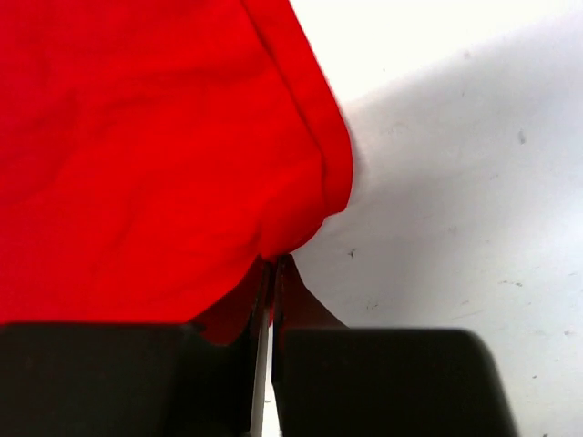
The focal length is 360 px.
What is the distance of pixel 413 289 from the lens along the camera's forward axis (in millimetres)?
153

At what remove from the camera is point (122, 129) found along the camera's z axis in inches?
5.71

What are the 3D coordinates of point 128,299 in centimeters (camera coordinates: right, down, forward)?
(-8.1, 3.7, 17.6)

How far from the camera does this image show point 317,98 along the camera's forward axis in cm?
13.1

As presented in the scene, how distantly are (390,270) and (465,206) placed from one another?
4.0 cm

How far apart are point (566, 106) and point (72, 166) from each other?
19.3 centimetres

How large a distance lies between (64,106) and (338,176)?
0.115 m

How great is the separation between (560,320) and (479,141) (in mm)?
87

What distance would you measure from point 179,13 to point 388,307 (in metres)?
0.143

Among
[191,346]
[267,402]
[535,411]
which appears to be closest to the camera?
[191,346]

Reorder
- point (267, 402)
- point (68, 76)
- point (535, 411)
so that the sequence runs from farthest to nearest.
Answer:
1. point (535, 411)
2. point (68, 76)
3. point (267, 402)

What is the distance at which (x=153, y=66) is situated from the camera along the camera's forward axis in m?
0.133

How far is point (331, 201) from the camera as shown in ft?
0.464

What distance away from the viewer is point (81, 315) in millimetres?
185

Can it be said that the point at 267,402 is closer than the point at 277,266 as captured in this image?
Yes

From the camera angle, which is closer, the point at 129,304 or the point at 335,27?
the point at 335,27

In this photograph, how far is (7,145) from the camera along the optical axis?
0.501 feet

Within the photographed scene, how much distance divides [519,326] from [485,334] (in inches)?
0.56

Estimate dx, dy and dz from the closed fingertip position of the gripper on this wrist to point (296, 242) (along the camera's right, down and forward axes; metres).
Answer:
(0.008, -0.009, 0.000)

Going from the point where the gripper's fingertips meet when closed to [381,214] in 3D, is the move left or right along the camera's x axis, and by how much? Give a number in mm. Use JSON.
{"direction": "right", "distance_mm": 42}

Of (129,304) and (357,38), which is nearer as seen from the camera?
(357,38)

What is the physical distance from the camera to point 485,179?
5.21 inches

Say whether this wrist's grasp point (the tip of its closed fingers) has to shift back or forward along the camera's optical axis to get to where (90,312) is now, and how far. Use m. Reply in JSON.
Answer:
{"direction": "forward", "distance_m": 0.034}

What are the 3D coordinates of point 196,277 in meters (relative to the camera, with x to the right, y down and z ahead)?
(-0.044, 0.025, 0.165)

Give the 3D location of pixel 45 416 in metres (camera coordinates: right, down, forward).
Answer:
(-0.020, 0.016, 0.029)

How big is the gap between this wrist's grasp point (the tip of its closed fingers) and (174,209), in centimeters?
5.0

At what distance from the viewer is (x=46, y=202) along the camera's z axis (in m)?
0.163
